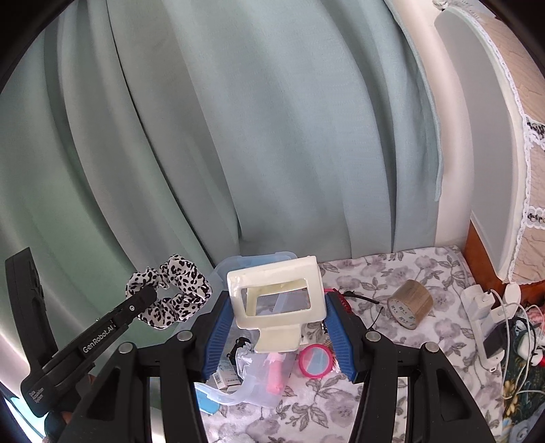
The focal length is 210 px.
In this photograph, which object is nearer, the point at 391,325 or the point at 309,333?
the point at 391,325

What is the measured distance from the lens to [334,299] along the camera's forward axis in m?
0.107

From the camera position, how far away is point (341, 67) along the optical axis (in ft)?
0.763

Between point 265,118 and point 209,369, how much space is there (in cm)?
37.3

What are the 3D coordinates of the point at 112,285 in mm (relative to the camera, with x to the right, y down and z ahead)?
(-345, 98, 333)

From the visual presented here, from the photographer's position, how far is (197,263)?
494mm

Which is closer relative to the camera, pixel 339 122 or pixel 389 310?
pixel 339 122

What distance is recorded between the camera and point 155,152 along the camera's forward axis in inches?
15.24

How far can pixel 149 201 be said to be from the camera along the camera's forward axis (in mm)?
373

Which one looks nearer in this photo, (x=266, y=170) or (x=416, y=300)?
(x=416, y=300)

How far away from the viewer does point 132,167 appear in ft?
1.100

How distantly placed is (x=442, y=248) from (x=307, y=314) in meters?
0.523

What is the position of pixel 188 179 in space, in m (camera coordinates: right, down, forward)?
(-0.202, -0.138, 0.434)

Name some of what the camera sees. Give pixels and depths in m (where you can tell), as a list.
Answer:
- brown tape roll [410, 303]: 0.293 m
- floral cloth [392, 273]: 0.447 m
- red comb [341, 296]
- pink round mirror [315, 363]
- green curtain [238, 136]: 0.353 m
- mirror-like window [273, 273]

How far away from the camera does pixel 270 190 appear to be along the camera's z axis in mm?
424

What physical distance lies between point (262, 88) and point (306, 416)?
578 millimetres

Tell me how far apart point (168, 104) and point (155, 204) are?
224mm

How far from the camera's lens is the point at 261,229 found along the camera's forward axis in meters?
0.511
